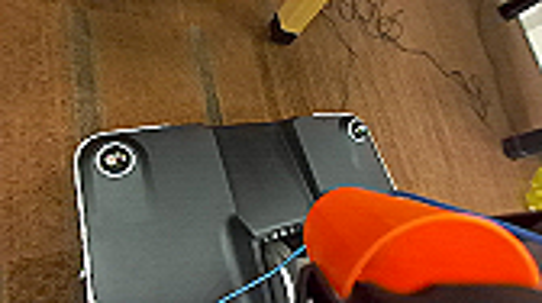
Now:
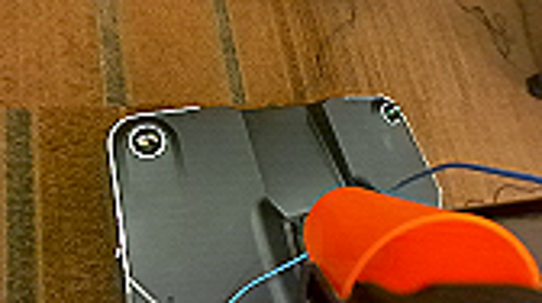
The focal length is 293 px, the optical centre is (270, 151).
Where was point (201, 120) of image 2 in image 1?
[171, 137]
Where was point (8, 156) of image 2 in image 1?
out of view
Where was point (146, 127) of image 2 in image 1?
[114, 146]
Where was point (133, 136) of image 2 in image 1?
[101, 156]
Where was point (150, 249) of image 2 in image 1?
[115, 271]
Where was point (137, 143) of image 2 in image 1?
[104, 162]
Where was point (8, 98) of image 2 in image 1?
out of view
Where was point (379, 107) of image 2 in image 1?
[346, 124]
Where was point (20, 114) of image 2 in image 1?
out of view
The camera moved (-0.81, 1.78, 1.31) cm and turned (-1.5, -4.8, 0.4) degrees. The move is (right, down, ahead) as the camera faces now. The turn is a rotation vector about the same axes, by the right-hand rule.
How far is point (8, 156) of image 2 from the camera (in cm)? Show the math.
Same point in image 1: out of view, so can't triangulate
Depth by eye: about 62.0 cm
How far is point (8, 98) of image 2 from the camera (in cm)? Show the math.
Same point in image 1: out of view, so can't triangulate
Depth by eye: about 63.9 cm
